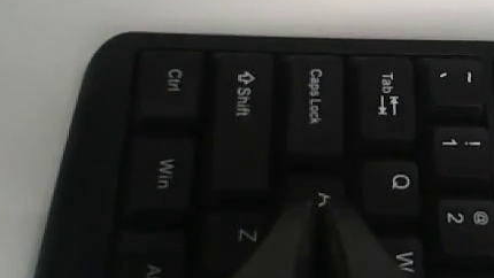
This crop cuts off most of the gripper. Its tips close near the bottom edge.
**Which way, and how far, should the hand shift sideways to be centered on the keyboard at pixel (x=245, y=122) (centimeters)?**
left by 1.8 cm

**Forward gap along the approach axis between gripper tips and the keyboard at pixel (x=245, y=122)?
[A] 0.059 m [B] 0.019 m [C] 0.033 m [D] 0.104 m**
C

